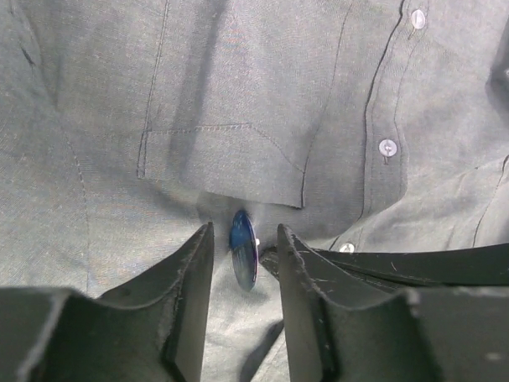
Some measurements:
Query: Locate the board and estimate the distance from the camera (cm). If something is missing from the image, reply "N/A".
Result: N/A
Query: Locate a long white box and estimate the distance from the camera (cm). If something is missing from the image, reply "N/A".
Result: N/A
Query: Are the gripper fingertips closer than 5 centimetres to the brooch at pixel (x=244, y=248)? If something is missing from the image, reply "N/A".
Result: yes
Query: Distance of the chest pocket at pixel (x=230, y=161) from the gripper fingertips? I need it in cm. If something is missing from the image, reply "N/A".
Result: 3.6 centimetres
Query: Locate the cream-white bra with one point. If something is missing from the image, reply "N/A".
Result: N/A
